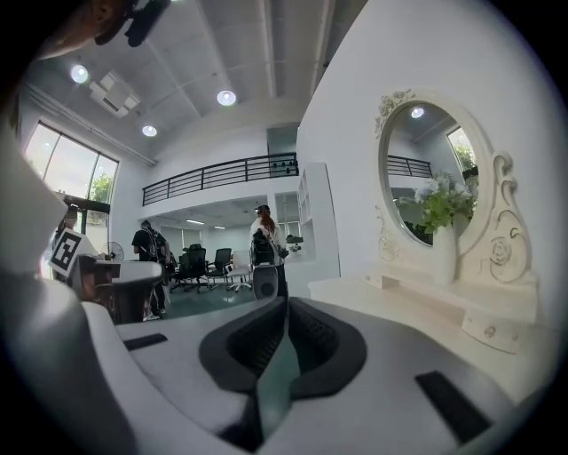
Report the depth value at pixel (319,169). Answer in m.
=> 1.455 metres
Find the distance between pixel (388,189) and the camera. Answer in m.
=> 0.563 metres
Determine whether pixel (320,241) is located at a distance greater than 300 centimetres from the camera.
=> No
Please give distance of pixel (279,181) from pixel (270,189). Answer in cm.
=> 34.8 centimetres
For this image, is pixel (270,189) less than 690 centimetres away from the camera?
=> Yes
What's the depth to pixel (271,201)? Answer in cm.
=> 359.5 centimetres
